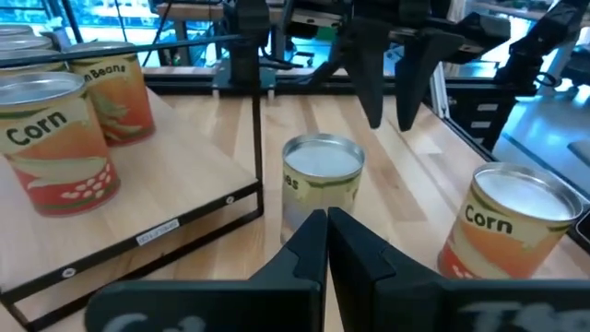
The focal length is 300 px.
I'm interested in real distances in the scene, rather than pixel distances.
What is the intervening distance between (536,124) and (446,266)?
3.064m

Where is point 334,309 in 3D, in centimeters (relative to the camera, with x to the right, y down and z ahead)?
(2.9, 11.3, 24.0)

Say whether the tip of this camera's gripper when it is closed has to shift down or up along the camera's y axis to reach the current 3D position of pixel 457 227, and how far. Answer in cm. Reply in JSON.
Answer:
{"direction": "down", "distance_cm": 2.9}

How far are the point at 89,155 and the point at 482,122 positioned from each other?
0.730 m

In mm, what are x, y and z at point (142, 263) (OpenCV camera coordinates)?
(-138, 83, 263)

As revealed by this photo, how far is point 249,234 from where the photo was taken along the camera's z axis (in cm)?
29.7

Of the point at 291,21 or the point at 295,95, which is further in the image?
the point at 295,95

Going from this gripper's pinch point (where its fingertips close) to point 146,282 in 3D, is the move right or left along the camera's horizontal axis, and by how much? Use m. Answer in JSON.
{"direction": "left", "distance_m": 0.028}

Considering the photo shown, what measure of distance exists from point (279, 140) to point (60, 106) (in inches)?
11.18

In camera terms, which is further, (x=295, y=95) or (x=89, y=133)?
(x=295, y=95)

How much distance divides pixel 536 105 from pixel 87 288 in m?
3.791

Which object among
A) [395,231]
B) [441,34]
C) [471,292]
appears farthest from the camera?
[395,231]

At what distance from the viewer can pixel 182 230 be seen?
29.7cm

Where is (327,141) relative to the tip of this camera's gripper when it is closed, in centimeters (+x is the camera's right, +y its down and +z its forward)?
(1.5, -4.3, 14.5)

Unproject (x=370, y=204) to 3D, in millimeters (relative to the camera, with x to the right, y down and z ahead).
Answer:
(83, 40, 345)

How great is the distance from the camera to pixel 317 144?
0.254m

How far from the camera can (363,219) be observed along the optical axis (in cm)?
32.4

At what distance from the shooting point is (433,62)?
23.6 cm

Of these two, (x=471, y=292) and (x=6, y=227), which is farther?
(x=6, y=227)

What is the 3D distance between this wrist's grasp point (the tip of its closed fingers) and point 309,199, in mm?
121

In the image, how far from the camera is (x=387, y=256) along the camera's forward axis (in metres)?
0.068

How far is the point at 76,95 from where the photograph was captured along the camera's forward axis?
216 mm

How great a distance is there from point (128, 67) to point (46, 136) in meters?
0.124

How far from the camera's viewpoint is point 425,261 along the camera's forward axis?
28.1 cm

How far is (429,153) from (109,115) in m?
0.415

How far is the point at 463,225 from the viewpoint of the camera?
236mm

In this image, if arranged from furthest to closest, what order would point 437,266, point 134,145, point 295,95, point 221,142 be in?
1. point 295,95
2. point 221,142
3. point 134,145
4. point 437,266
